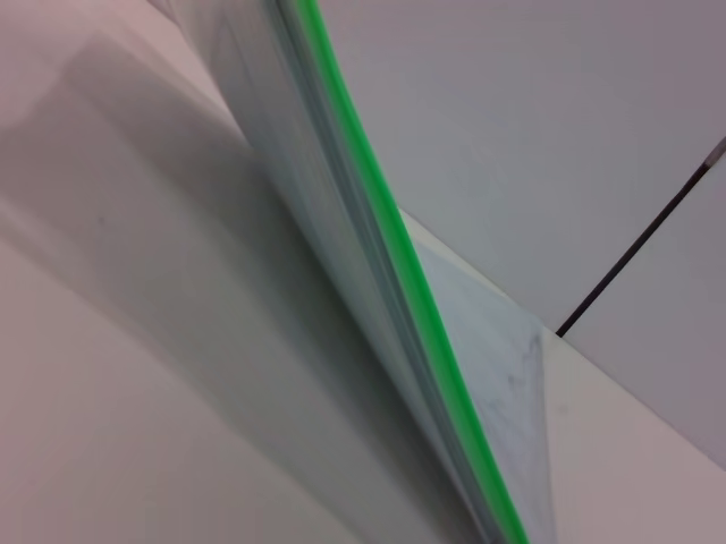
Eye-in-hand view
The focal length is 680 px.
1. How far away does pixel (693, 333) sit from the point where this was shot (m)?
around 0.393 m
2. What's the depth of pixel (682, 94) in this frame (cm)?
around 34.4 cm
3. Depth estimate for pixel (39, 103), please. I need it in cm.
around 29.7 cm
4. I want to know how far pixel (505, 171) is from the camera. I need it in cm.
around 40.2 cm
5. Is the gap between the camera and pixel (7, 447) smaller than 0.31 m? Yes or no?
yes
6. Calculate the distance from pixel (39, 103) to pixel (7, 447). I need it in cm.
around 17.8 cm
